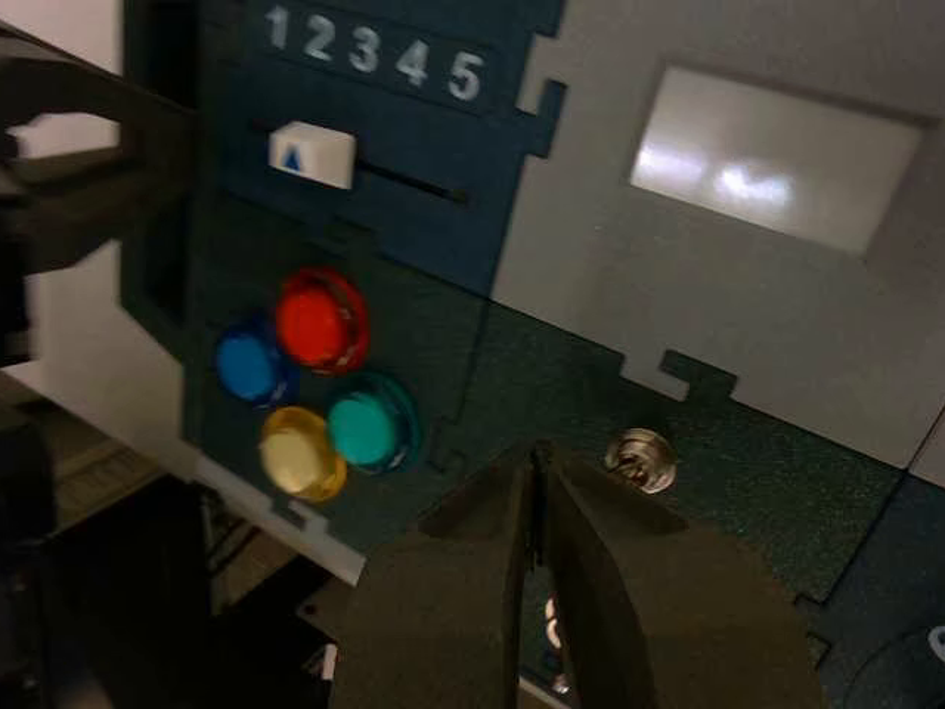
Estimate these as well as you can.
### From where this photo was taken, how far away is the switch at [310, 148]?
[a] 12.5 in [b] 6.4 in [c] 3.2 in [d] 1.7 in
b

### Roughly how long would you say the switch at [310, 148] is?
0.9 in.

